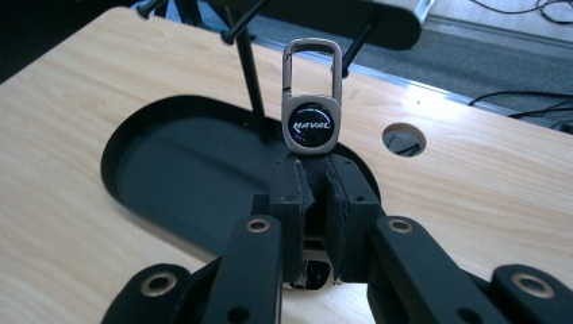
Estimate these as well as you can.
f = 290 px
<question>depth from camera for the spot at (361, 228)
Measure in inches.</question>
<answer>3.0</answer>
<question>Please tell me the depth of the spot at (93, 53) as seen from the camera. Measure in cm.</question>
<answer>45.7</answer>
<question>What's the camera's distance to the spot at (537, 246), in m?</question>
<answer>0.269</answer>
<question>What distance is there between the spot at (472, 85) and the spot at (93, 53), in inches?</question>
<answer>54.2</answer>
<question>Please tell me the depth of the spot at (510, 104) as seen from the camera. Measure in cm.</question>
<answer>121.1</answer>
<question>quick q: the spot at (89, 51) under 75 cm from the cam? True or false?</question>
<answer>True</answer>
